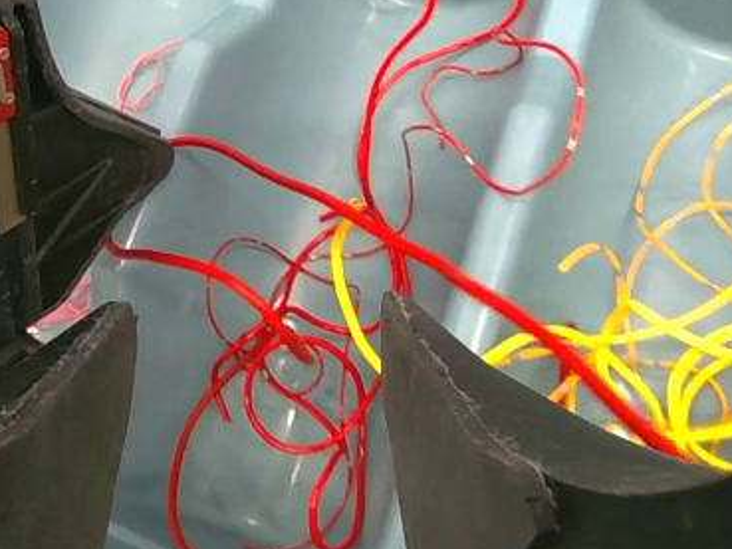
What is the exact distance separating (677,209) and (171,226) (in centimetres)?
18.5

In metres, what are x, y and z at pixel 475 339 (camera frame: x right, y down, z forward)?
(0.031, 0.019, 0.233)

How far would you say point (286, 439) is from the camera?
0.986 feet

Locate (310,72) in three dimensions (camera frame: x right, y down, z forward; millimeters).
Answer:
(-24, -86, 329)

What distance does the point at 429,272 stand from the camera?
309mm

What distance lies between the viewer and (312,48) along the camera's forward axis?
1.074 feet

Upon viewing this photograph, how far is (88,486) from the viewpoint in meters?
0.104

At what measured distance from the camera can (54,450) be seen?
0.292 feet

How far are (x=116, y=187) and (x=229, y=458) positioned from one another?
0.404ft

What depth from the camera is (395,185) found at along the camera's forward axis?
32.4 cm

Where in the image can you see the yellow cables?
(697, 387)

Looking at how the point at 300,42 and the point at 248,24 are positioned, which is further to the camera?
the point at 300,42

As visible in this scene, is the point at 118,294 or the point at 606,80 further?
the point at 606,80

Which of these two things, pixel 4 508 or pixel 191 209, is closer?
pixel 4 508

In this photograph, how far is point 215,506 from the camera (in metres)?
0.297

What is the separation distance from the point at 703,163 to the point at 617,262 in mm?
51

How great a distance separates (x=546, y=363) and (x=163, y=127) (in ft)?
0.496

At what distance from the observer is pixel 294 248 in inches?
12.71
